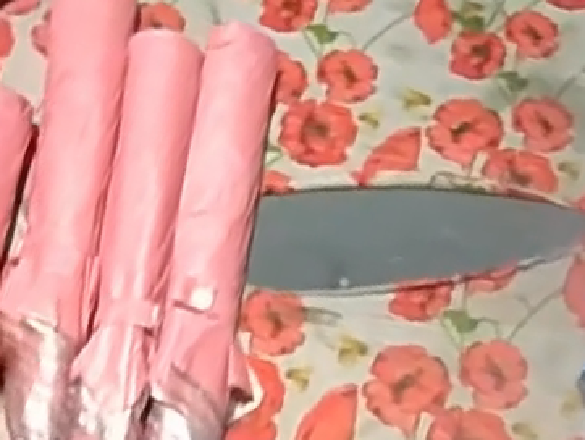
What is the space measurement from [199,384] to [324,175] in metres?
0.167

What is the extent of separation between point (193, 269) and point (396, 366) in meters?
0.132

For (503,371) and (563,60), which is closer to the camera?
(503,371)

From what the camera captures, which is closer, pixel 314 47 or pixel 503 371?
pixel 503 371

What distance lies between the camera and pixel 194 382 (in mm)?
513

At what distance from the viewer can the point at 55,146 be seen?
1.891 feet

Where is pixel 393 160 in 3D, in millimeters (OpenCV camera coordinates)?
(65, -38, 626)

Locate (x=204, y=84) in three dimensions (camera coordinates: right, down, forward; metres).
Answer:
(-0.054, -0.083, 0.594)

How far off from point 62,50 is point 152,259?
15.4 cm

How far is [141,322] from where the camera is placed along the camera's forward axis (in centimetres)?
53.1

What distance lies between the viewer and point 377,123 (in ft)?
2.088

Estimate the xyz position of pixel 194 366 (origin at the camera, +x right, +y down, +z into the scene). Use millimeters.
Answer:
(-52, 78, 516)

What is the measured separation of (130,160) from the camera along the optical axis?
576 millimetres

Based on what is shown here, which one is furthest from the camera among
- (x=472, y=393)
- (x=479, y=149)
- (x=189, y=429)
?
(x=479, y=149)

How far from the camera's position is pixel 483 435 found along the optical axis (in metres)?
0.553

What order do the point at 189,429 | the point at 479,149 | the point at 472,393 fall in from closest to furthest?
1. the point at 189,429
2. the point at 472,393
3. the point at 479,149

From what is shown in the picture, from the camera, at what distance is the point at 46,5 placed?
0.653 metres

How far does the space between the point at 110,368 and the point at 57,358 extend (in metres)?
0.032

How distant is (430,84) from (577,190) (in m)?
0.120

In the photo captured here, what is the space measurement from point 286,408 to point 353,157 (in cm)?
16.8

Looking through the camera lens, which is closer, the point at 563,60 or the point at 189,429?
the point at 189,429

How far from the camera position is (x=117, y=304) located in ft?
1.755

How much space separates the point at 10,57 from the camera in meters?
0.639
